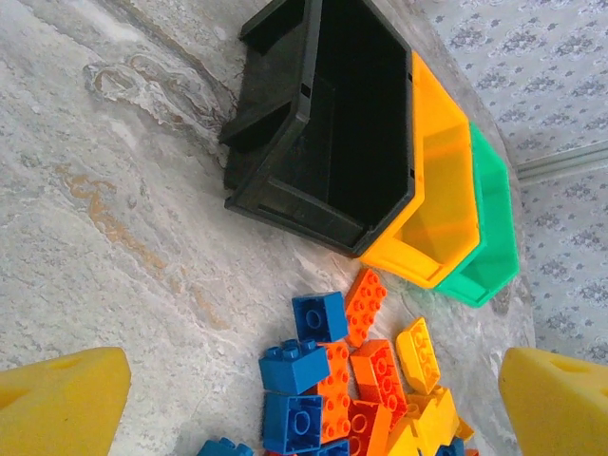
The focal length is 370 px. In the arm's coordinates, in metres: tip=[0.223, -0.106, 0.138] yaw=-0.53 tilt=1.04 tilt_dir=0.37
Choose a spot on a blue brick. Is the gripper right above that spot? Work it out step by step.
Blue brick: pixel (294, 368)
Spot straight below the gripper: (117, 355)
Gap right in the picture ≈ 0.091 m
Gap up in the picture ≈ -0.008 m
Picture right, in the arm's axes = (cos(yaw), sin(yaw)) = (cos(-0.53), sin(-0.53)) = (0.863, -0.506)
Picture up, in the arm's axes = (-sin(yaw), cos(yaw)) = (0.506, 0.863)
Move = gap right × picture right + gap up × picture up = 0.091 × (0.863, -0.506) + (-0.008) × (0.506, 0.863) = (0.074, -0.053) m
Target = tip + move = (0.223, -0.106) + (0.074, -0.053) = (0.297, -0.159) m
Length of the move = √(0.074² + (-0.053)²) = 0.091 m
Lined up (within 0.02 m)? 0.091 ≥ 0.02, so no
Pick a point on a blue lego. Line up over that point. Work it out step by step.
Blue lego: pixel (319, 313)
Spot straight below the gripper: (117, 355)
Gap right in the picture ≈ 0.122 m
Gap up in the picture ≈ 0.025 m
Picture right, in the arm's axes = (cos(yaw), sin(yaw)) = (cos(-0.53), sin(-0.53)) = (0.863, -0.506)
Picture up, in the arm's axes = (-sin(yaw), cos(yaw)) = (0.506, 0.863)
Move = gap right × picture right + gap up × picture up = 0.122 × (0.863, -0.506) + 0.025 × (0.506, 0.863) = (0.118, -0.040) m
Target = tip + move = (0.223, -0.106) + (0.118, -0.040) = (0.341, -0.146) m
Length of the move = √(0.118² + (-0.040)²) = 0.125 m
Lined up before moving (within 0.02 m)? 0.125 ≥ 0.02, so no
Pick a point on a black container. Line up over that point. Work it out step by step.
Black container: pixel (319, 168)
Spot straight below the gripper: (117, 355)
Gap right in the picture ≈ 0.142 m
Gap up in the picture ≈ 0.148 m
Picture right, in the arm's axes = (cos(yaw), sin(yaw)) = (cos(-0.53), sin(-0.53)) = (0.863, -0.506)
Picture up, in the arm's axes = (-sin(yaw), cos(yaw)) = (0.506, 0.863)
Move = gap right × picture right + gap up × picture up = 0.142 × (0.863, -0.506) + 0.148 × (0.506, 0.863) = (0.197, 0.056) m
Target = tip + move = (0.223, -0.106) + (0.197, 0.056) = (0.420, -0.050) m
Length of the move = √(0.197² + 0.056²) = 0.205 m
Lined up before moving (within 0.02 m)? 0.205 ≥ 0.02, so no
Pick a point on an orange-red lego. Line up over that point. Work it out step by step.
Orange-red lego: pixel (366, 294)
Spot straight below the gripper: (117, 355)
Gap right in the picture ≈ 0.189 m
Gap up in the picture ≈ 0.045 m
Picture right, in the arm's axes = (cos(yaw), sin(yaw)) = (cos(-0.53), sin(-0.53)) = (0.863, -0.506)
Picture up, in the arm's axes = (-sin(yaw), cos(yaw)) = (0.506, 0.863)
Move = gap right × picture right + gap up × picture up = 0.189 × (0.863, -0.506) + 0.045 × (0.506, 0.863) = (0.186, -0.057) m
Target = tip + move = (0.223, -0.106) + (0.186, -0.057) = (0.409, -0.163) m
Length of the move = √(0.186² + (-0.057)²) = 0.195 m
Lined up before moving (within 0.02 m)? 0.195 ≥ 0.02, so no
